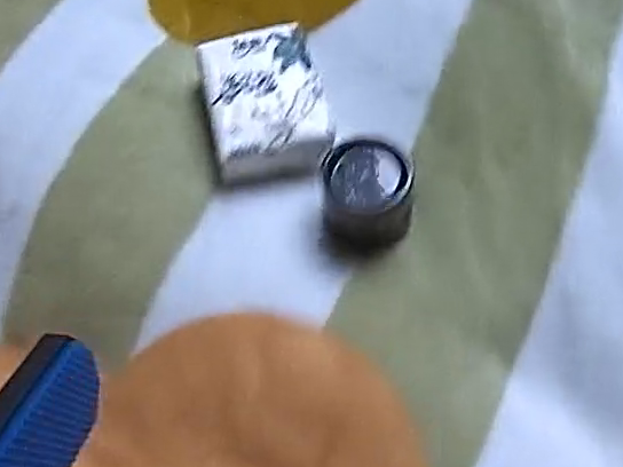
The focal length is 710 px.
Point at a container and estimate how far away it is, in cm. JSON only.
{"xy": [369, 192], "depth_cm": 26.1}
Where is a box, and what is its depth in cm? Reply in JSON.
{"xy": [268, 107], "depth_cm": 28.3}
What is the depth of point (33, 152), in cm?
29.6
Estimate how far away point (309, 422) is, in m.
0.243
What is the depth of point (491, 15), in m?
0.312
